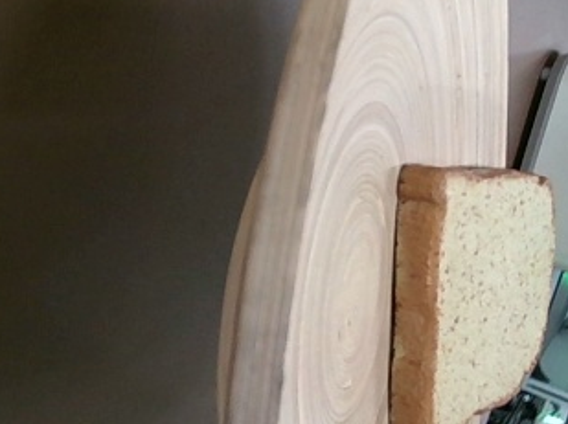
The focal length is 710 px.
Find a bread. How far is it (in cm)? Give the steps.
Location: (475, 228)
Endpoints: (467, 423), (478, 170)
Apparent span = sqrt((478 - 467)^2 + (423 - 170)^2) = 253 px
Physical span ≈ 10.6 cm
Depth = focal length * physical span / apparent span = 710 * 10.6 / 253 = 29.7 cm
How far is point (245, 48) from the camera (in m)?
0.28
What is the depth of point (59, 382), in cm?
24.4
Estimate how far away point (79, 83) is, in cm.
21.1
